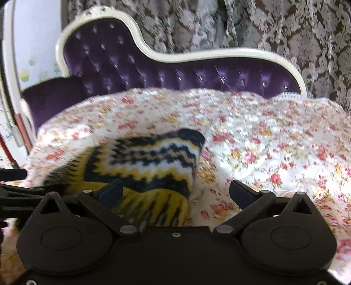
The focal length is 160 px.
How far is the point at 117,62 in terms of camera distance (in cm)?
70.2

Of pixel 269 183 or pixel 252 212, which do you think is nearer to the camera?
pixel 252 212

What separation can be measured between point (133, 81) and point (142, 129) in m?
0.467

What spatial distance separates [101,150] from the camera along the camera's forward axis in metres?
0.247

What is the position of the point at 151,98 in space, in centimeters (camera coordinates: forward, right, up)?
(57.7, -9.4, 16.6)

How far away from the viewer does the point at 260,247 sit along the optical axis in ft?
0.140

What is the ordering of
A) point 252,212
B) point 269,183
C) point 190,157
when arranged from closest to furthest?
point 252,212 < point 190,157 < point 269,183

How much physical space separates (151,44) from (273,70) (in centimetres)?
56.7

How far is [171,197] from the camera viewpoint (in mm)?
147

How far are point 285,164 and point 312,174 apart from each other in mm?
61

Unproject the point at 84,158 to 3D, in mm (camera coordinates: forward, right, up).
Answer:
(227, -145, -22)

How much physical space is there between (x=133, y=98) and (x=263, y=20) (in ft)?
2.035

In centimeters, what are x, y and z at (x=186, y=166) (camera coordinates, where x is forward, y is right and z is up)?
(18.9, 1.1, -2.5)

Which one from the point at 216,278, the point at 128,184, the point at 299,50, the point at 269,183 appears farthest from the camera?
the point at 299,50

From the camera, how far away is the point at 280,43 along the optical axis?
494mm

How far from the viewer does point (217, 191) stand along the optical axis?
0.694 feet

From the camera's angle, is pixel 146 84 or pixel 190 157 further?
pixel 146 84

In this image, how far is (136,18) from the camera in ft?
2.101

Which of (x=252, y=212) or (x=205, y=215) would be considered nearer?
(x=252, y=212)

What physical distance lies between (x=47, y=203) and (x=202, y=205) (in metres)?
0.163

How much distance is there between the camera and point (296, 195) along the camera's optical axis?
0.240ft

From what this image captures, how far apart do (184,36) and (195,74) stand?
19.3 cm

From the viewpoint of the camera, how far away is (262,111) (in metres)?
0.434
